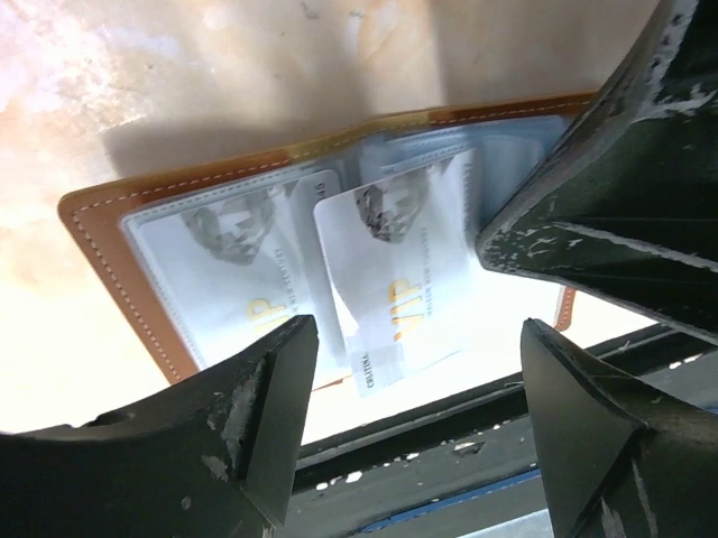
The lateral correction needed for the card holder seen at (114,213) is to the left.
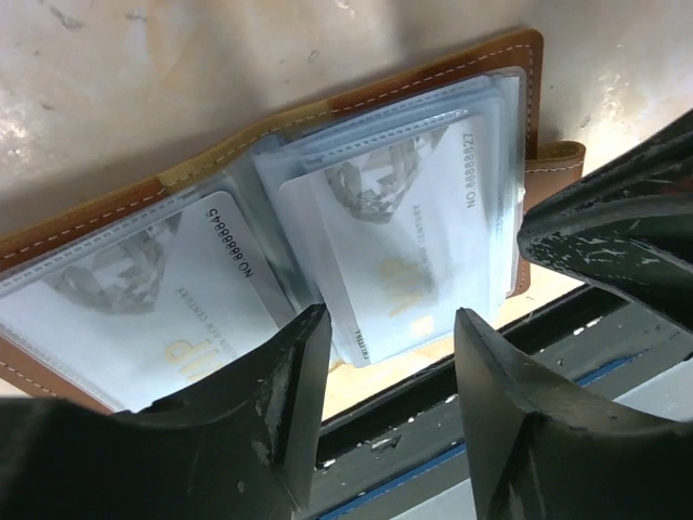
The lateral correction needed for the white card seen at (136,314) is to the left.
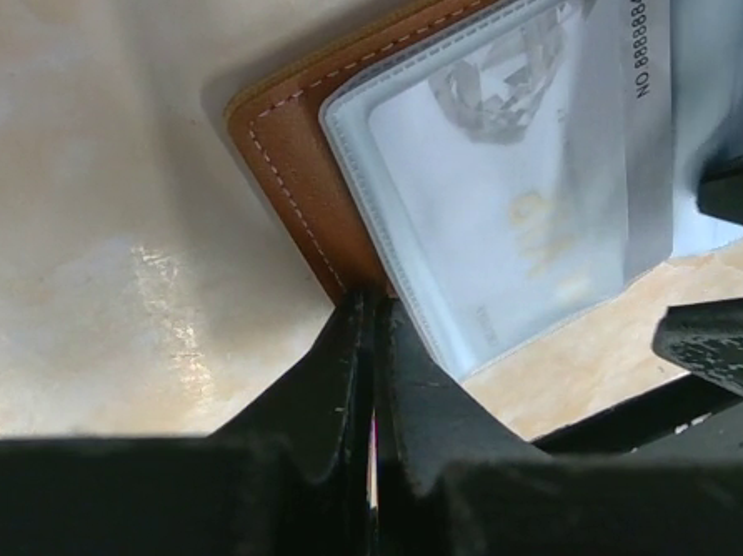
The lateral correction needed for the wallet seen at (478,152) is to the right.
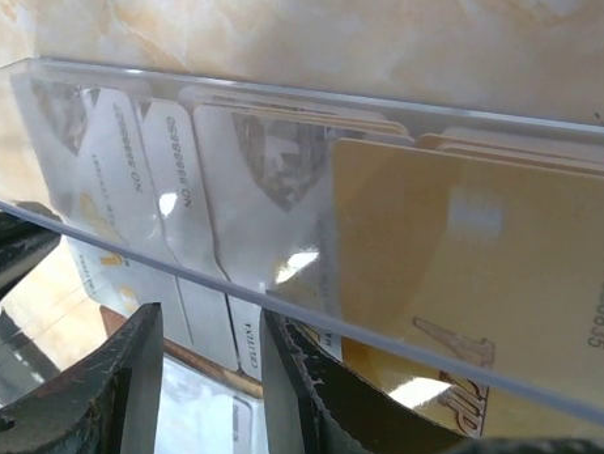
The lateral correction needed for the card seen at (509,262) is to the right.
